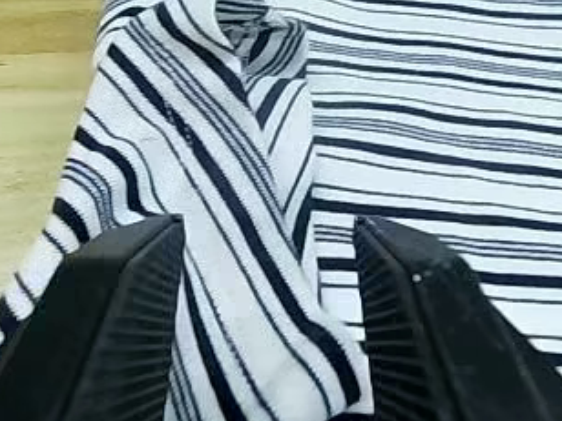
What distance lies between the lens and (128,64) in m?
0.147

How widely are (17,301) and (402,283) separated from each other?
0.277 feet

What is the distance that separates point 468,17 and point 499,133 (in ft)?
0.184

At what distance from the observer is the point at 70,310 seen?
0.065 meters

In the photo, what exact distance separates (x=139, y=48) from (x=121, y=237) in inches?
3.32

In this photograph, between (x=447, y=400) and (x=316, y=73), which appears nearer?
(x=447, y=400)

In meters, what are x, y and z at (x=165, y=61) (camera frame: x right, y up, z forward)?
(-0.031, 0.040, 0.148)

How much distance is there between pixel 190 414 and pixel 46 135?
0.261 ft

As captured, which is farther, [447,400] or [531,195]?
[531,195]

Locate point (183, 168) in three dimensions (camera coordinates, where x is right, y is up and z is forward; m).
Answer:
(-0.024, 0.010, 0.133)

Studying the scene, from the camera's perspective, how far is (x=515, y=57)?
19.1 cm

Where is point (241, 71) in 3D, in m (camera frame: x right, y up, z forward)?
(-0.011, 0.038, 0.150)

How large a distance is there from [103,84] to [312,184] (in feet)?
0.201

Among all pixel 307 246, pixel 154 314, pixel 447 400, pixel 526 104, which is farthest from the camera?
pixel 526 104

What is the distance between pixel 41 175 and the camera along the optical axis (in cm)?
13.3

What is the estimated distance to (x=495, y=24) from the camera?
0.200 meters

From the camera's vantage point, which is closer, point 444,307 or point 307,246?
point 444,307

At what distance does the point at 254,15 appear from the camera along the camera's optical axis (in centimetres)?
16.2

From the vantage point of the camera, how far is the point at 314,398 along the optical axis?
4.19 inches

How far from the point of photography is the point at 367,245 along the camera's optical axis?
0.087m

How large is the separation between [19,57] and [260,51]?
67mm

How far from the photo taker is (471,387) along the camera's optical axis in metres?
0.058

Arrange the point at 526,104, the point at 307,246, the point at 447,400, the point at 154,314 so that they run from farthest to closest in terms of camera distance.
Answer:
the point at 526,104, the point at 307,246, the point at 154,314, the point at 447,400
